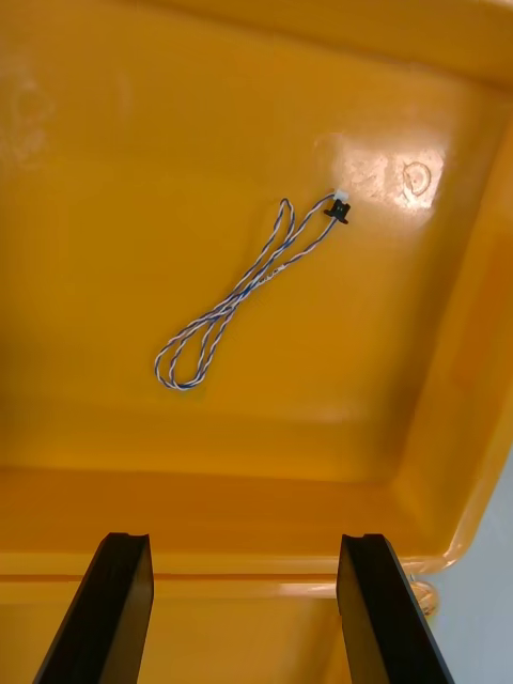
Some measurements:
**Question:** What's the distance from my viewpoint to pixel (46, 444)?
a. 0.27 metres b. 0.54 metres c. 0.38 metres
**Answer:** a

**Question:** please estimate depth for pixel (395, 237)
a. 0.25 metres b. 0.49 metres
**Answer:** a

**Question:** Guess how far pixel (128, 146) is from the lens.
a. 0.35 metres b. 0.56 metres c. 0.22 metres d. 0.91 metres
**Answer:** c

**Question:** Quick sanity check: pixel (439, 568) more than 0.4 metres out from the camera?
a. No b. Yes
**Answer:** a

